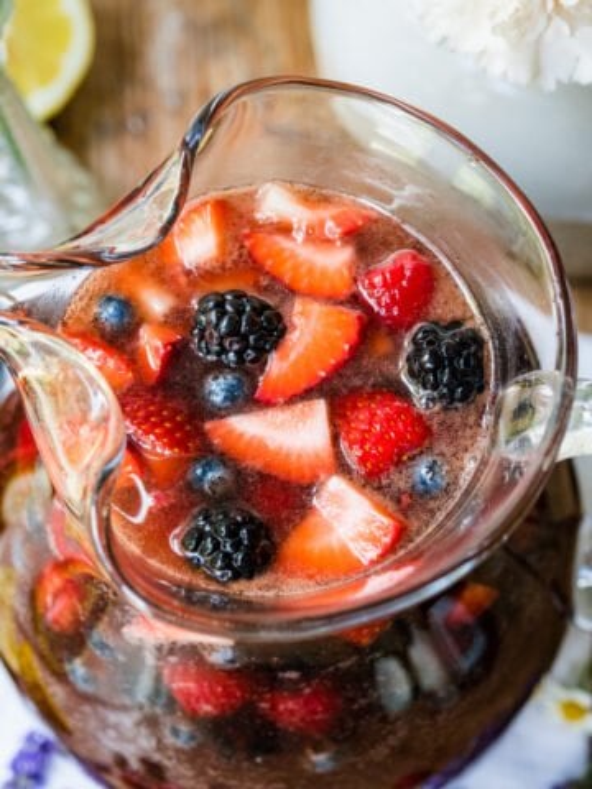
(1) To pick up the blueberry near x=211, y=477, how wide is it across?
1. 0.5 inches 2. 1.0 inches
Solution: 1
(2) How long is the sliced strawberry near x=280, y=441 physically?
1. 1.3 inches 2. 0.9 inches
Solution: 1
(3) Would the blackberry near x=235, y=327 make it through a 0.3 inches-wide passage?
1. Yes 2. No
Solution: 2
(4) Along the viewing direction, how far away is the blueberry near x=211, y=477?
1. 21.9 inches 2. 104.0 inches 3. 47.7 inches
Solution: 1
